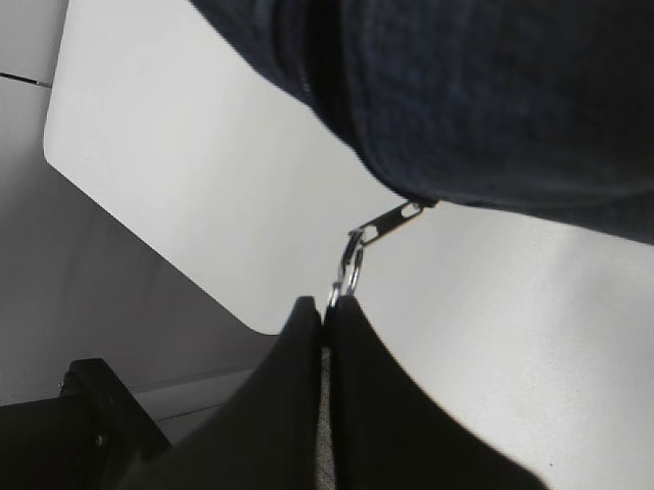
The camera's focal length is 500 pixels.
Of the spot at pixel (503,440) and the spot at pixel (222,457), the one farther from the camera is the spot at pixel (503,440).
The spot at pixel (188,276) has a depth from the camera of 37.1 cm.
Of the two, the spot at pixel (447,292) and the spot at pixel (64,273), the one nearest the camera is the spot at pixel (447,292).
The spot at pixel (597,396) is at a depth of 18.5 cm.
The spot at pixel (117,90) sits 45.2 cm from the camera.
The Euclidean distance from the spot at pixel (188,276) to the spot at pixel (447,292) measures 21.3 cm.
